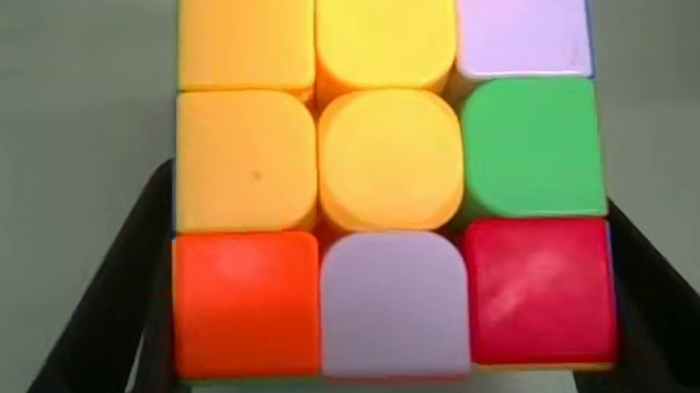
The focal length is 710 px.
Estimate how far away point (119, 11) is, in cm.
15.2
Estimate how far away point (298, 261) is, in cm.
9.6
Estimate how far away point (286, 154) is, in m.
0.10
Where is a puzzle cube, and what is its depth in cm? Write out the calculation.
Pixel: (538, 259)
Edge pixels: (537, 220), (540, 366)
Size in the image = √((540 - 537)² + (366 - 220)²) = 146 px
Real size ≈ 2.0 cm
Distance = focal length × real size / size in the image = 710 × 2.0 / 146 = 9.7 cm
